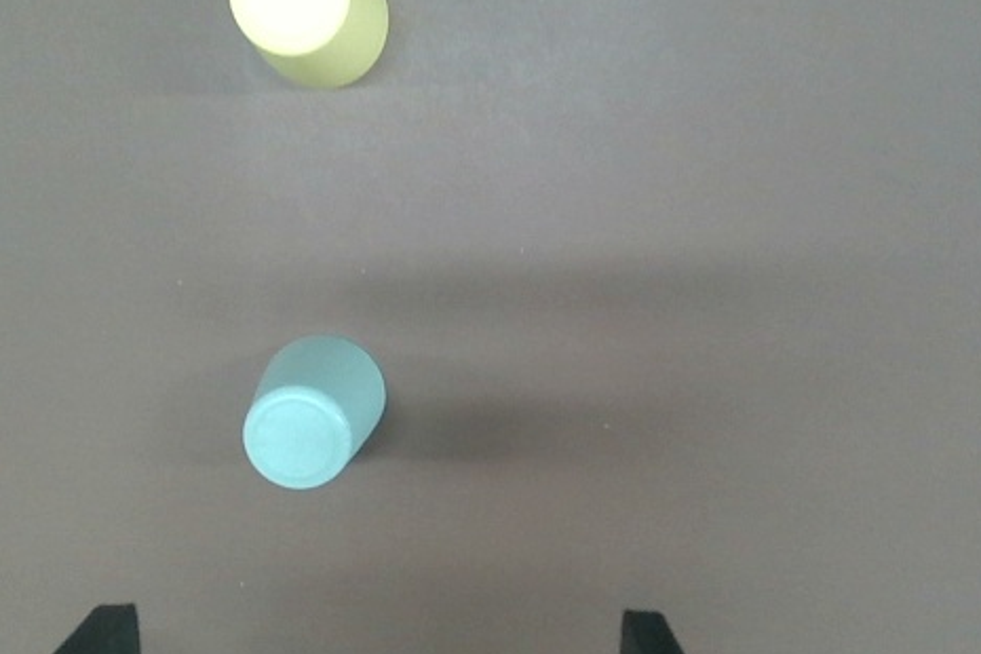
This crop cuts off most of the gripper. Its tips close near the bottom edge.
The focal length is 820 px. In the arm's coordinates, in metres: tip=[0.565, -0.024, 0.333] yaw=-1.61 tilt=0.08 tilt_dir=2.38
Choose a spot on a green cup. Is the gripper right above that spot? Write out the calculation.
Green cup: at (315, 414)
Where the gripper would land: (447, 335)
Error right in the picture ≈ -0.065 m
Error up in the picture ≈ -0.026 m
Picture right, in the arm's axes = (cos(yaw), sin(yaw)) = (cos(-1.61), sin(-1.61)) = (-0.039, -0.999)
Picture up, in the arm's axes = (-sin(yaw), cos(yaw)) = (0.999, -0.039)
Move = error right × picture right + error up × picture up = -0.065 × (-0.039, -0.999) + (-0.026) × (0.999, -0.039) = (-0.023, 0.066) m
Goal = tip + move = (0.565, -0.024) + (-0.023, 0.066) = (0.542, 0.042) m
Distance to move = √((-0.023)² + 0.066²) = 0.070 m
Lined up (within 0.02 m)? 0.070 ≥ 0.02, so no
